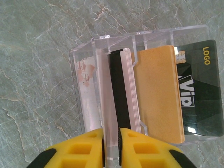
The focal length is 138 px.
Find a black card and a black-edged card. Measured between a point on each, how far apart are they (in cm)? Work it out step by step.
Black card: pixel (201, 90), depth ≈ 12.3 cm
Black-edged card: pixel (119, 90), depth ≈ 11.3 cm
Offset in the image plane ≈ 7.5 cm
Depth offset = 12.3 − 11.3 = 1.0 cm
Straight-line distance = √(offset in the image plane² + depth offset²) = √(7.5² + 1.0²) = 7.6 cm
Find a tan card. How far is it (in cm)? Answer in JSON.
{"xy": [157, 94], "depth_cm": 11.7}
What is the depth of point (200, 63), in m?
0.121
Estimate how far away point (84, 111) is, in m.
0.152
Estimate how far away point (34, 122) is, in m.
0.138
